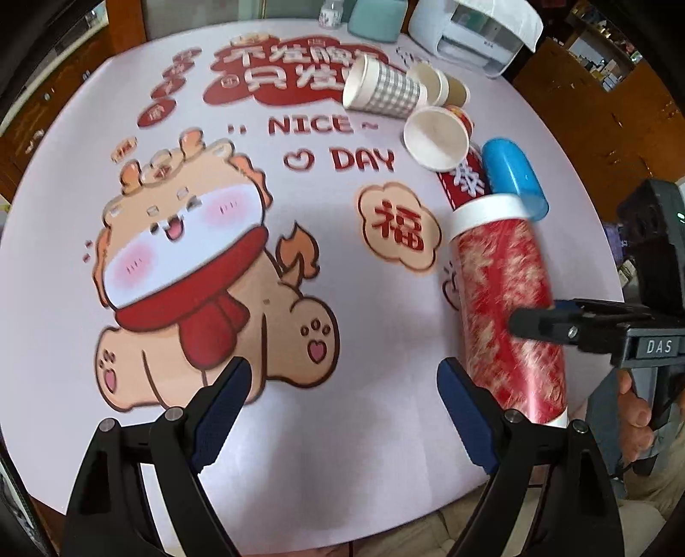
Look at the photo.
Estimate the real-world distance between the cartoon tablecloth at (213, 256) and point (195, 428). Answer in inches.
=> 6.0 in
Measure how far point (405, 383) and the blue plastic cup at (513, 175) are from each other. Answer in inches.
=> 9.8 in
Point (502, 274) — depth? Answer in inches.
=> 5.8 in
